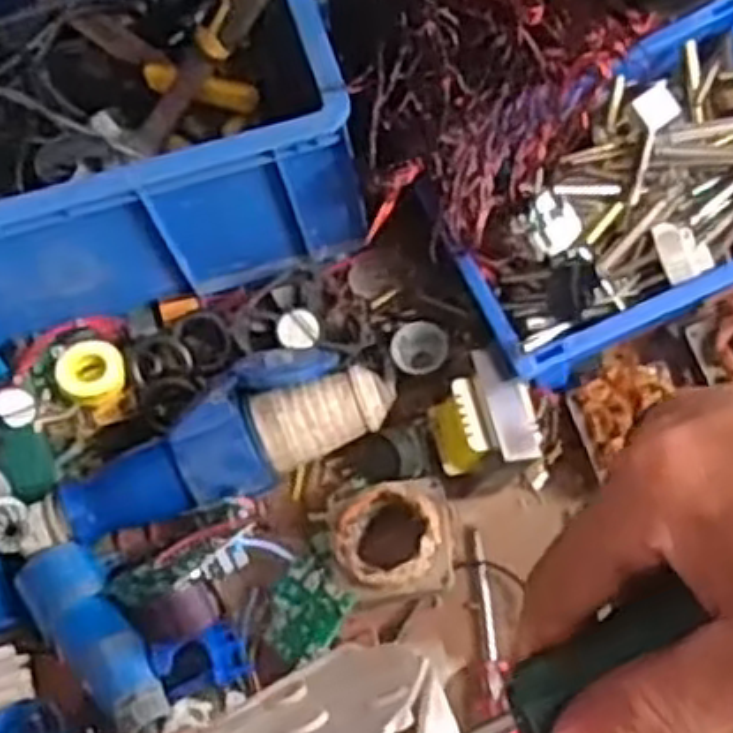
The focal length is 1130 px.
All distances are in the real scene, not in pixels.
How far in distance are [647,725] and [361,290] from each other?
71.0 cm

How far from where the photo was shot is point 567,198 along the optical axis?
82.8 centimetres

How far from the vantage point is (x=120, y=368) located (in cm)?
88.7

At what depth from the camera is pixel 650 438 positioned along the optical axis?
226 millimetres

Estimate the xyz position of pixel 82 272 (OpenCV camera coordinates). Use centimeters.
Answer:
(-20.7, -7.0, 89.7)

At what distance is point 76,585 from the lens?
31.79 inches

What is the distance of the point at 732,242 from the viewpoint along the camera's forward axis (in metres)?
0.824

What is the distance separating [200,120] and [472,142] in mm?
254

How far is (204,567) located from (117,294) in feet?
0.804

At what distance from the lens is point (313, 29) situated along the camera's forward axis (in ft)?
2.630

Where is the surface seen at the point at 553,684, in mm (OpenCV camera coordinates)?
(41, 69, 245)

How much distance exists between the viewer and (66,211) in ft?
2.546

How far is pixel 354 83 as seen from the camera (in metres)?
0.771

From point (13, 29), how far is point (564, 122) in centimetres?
44.9

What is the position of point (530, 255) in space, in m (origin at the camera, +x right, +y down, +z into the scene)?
(0.120, -0.081, 0.814)

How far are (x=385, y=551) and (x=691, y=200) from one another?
0.342 metres

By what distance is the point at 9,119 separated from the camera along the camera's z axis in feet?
3.053
